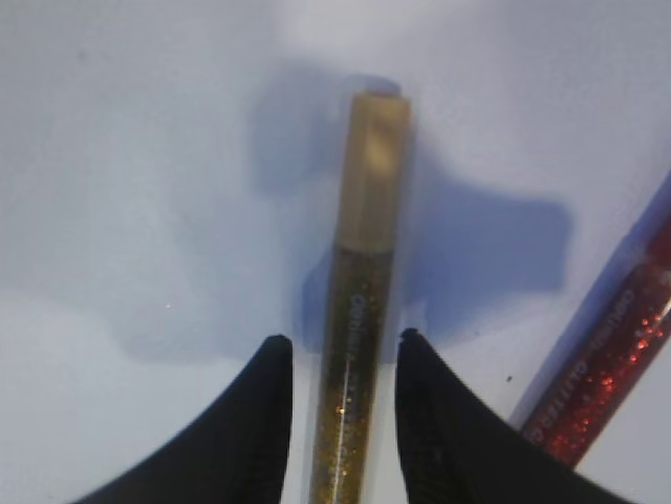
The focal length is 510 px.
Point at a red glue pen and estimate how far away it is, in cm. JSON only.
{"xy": [613, 348], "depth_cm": 11.9}
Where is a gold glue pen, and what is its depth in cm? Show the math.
Location: (362, 305)
Edge pixels: (328, 295), (388, 303)
Span in pixels = √((388 − 328)² + (303 − 295)²) = 61 px
Actual span ≈ 1.4 cm
Depth = focal length × actual span ÷ span in pixels = 510 × 1.4 ÷ 61 = 11.7 cm
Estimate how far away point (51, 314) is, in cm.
13.0
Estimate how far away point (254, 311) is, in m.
0.13
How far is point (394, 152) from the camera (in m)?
0.10
